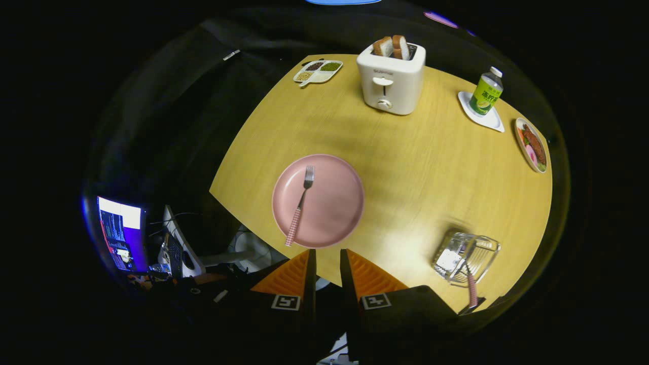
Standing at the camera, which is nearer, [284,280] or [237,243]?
[284,280]

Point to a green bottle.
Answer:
[485,92]

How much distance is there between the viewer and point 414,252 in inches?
10.74

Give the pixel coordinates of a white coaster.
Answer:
(491,121)

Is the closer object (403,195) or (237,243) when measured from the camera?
(403,195)

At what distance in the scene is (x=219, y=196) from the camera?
1.555ft

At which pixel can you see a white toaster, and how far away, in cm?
(391,78), 22.2 cm

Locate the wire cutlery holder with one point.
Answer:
[465,257]

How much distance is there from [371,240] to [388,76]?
361mm

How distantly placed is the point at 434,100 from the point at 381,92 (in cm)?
18.4

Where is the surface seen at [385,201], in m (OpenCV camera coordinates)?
(0.112, 0.028, 0.314)

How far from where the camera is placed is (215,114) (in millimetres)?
660

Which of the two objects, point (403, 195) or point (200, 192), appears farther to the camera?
point (200, 192)

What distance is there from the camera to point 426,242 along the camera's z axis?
269 mm

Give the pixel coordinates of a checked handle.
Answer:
[472, 289]

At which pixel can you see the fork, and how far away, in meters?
(300, 205), 0.358 meters

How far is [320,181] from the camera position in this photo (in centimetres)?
36.2

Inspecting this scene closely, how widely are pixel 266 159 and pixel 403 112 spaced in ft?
1.242

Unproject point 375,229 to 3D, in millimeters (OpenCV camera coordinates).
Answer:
(92, 91, 308)

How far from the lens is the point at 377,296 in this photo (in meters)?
0.066

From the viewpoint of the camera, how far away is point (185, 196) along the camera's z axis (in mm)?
765

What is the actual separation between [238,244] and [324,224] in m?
1.371

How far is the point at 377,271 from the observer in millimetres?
102
